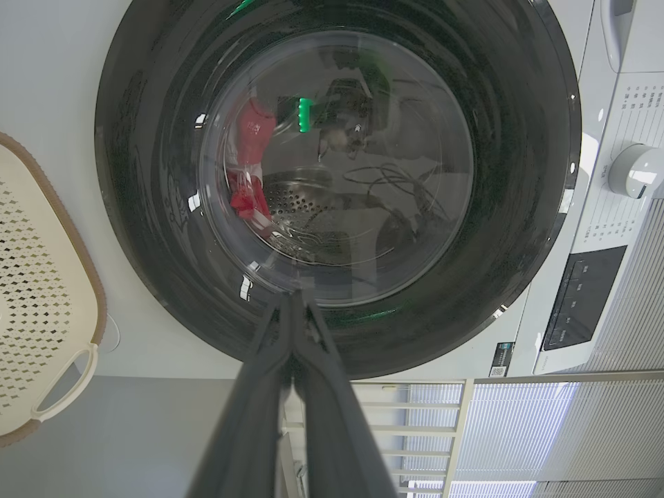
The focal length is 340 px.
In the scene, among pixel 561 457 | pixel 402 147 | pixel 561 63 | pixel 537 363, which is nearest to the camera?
pixel 561 63

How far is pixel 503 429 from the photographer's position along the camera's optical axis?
1.835 m

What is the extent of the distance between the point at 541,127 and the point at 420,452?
166.6 cm

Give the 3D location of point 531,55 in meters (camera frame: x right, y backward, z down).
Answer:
(0.155, -0.267, -0.151)

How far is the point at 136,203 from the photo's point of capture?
0.312 meters

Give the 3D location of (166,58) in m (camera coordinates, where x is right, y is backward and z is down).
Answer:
(-0.139, -0.266, -0.161)

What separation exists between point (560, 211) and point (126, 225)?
41.1 cm

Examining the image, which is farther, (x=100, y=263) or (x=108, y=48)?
(x=100, y=263)

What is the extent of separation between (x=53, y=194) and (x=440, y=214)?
420mm

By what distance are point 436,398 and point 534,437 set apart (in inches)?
32.92

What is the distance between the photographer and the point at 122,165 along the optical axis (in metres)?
0.300

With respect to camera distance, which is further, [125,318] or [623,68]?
[125,318]

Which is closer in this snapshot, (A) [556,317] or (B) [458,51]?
(B) [458,51]

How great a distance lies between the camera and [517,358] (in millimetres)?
459

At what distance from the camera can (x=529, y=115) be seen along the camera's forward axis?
287 mm

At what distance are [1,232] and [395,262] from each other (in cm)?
46.2

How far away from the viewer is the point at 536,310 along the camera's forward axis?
1.366 feet

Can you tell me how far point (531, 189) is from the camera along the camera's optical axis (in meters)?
0.311

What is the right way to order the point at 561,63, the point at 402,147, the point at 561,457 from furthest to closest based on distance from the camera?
1. the point at 561,457
2. the point at 402,147
3. the point at 561,63

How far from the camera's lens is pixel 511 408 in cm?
175.5

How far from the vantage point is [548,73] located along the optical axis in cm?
27.0

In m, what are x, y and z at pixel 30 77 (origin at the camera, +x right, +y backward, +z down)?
(-0.296, -0.292, -0.170)

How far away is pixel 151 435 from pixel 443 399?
117.3cm
